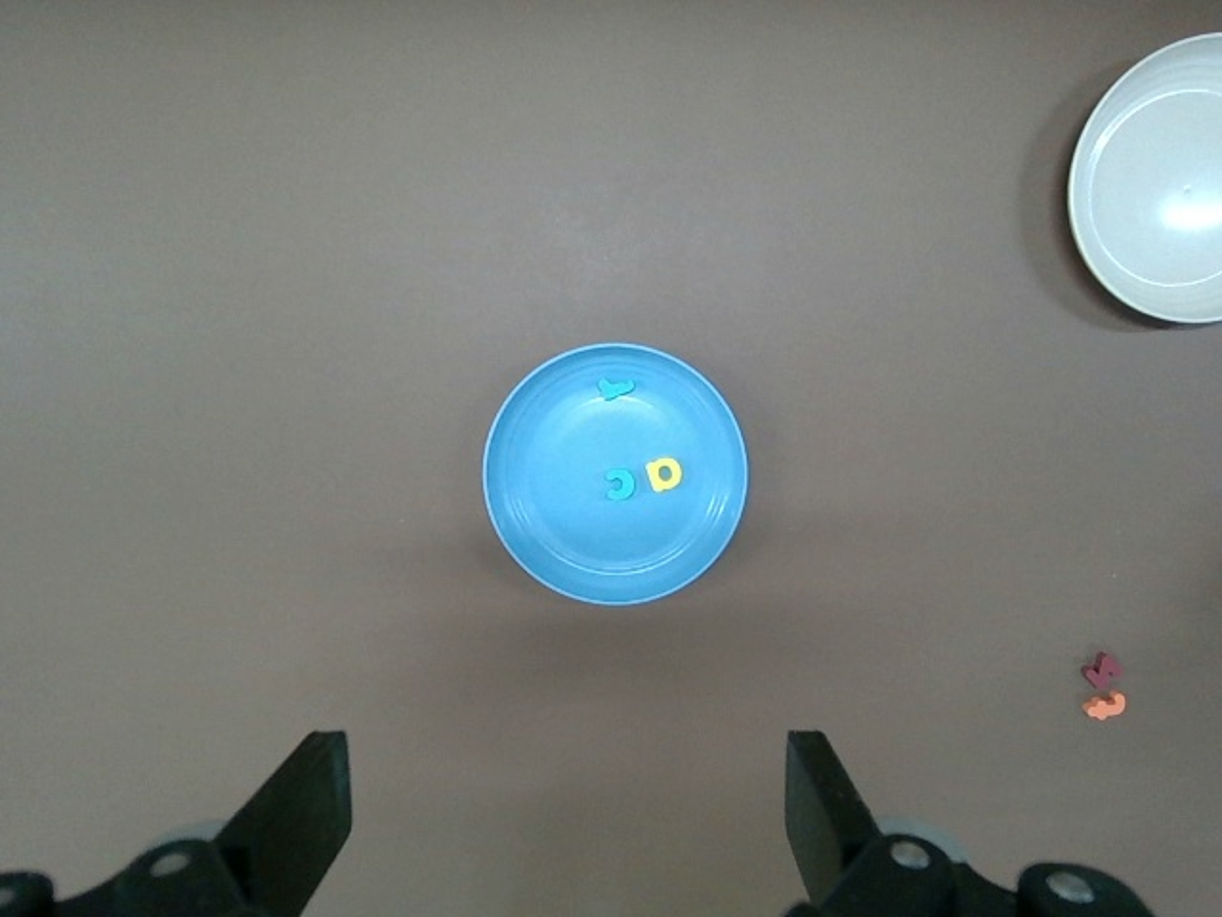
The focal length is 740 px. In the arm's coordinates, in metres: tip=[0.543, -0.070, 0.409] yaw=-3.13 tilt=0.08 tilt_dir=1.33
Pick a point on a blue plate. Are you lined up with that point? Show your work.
Blue plate: at (617, 453)
Going straight down, the gripper lands at: (614, 461)
Offset right in the picture ≈ 0.003 m
Offset up in the picture ≈ 0.006 m
Picture right, in the arm's axes = (cos(yaw), sin(yaw)) = (cos(-3.13), sin(-3.13)) = (-1.000, -0.012)
Picture up, in the arm's axes = (-sin(yaw), cos(yaw)) = (0.012, -1.000)
Move = offset right × picture right + offset up × picture up = 0.003 × (-1.000, -0.012) + 0.006 × (0.012, -1.000) = (-0.003, -0.006) m
Target = tip + move = (0.543, -0.070) + (-0.003, -0.006) = (0.540, -0.076) m
Distance to move = √((-0.003)² + (-0.006)²) = 0.007 m
Lined up (within 0.02 m)? 0.007 < 0.02, so yes
